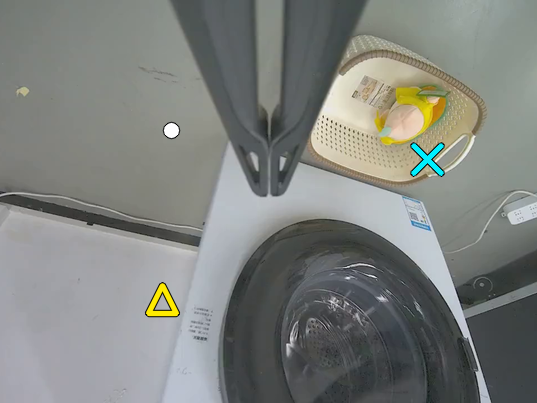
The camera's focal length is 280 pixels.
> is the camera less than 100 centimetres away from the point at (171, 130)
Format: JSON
{"estimate": true}
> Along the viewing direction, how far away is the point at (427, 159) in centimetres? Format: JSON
{"estimate_cm": 59.0}
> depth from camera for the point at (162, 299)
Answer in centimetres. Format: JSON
{"estimate_cm": 93.9}
